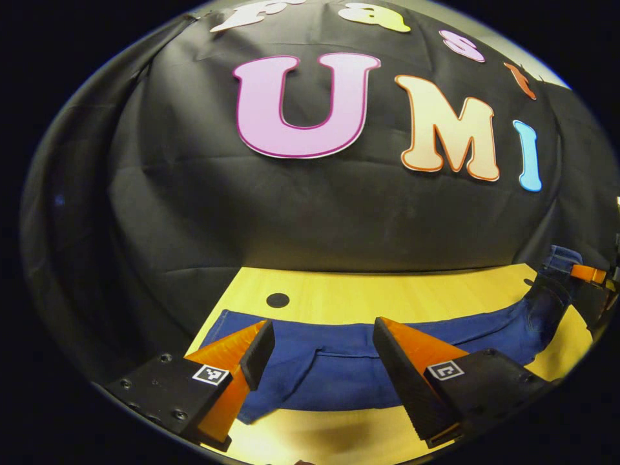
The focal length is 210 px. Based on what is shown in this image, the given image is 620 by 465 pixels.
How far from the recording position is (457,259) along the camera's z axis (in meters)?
0.506

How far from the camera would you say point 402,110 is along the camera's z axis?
1.129 feet

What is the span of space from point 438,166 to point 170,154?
649 mm

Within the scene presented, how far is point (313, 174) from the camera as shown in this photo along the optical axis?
423mm

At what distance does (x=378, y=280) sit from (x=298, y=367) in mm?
345

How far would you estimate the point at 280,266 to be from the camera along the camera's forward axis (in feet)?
1.910

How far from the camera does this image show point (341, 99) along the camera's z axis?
0.342 m

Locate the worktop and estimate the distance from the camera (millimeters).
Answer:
[374, 297], 464 millimeters

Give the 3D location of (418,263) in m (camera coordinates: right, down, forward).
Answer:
(0.304, 0.098, 0.520)

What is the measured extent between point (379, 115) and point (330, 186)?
21.2 centimetres

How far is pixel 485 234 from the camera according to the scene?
46.0 cm

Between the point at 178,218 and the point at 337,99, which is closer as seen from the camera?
the point at 337,99

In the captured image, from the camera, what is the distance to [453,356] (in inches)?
2.76

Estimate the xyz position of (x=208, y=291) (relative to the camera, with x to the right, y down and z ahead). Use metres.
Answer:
(-0.337, 0.217, 0.597)

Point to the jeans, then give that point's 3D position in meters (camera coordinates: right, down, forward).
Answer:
(348,361), at (0.062, 0.251, 0.284)

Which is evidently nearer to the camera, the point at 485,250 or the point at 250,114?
the point at 250,114

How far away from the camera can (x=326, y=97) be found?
34.6cm

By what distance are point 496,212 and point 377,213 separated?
0.399 m

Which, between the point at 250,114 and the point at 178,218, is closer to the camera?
the point at 250,114
